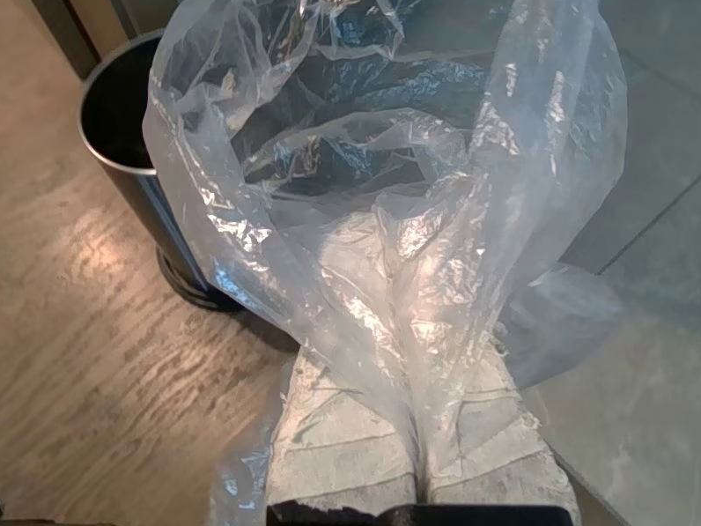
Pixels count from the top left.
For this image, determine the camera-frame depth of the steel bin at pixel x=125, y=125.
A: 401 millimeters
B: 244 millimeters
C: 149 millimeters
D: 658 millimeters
D
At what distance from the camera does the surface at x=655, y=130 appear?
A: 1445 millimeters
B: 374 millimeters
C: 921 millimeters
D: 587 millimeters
C
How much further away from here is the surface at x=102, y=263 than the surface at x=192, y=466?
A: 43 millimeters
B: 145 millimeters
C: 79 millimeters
B
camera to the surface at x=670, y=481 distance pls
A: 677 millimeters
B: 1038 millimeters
A
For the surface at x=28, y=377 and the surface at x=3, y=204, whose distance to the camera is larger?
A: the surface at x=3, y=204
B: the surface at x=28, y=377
A
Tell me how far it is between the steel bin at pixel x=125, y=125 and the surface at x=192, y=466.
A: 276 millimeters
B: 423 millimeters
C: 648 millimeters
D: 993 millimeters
B
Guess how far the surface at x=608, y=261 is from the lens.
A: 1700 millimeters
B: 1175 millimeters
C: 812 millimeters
C
